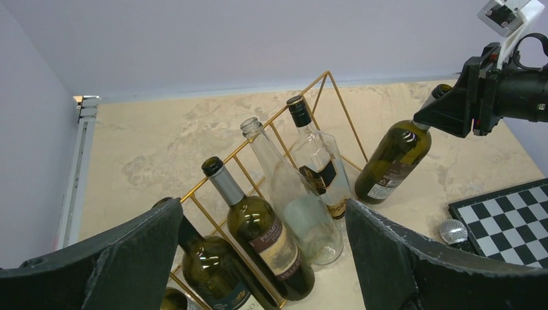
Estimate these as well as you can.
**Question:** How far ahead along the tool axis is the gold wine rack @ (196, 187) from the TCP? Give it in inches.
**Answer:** Around 5.4 inches.

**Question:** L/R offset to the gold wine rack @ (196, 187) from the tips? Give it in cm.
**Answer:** 10.0 centimetres left.

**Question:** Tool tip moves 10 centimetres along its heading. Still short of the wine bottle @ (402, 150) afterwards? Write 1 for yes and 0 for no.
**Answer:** 1

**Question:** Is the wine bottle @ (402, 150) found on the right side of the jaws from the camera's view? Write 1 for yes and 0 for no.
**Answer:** 1

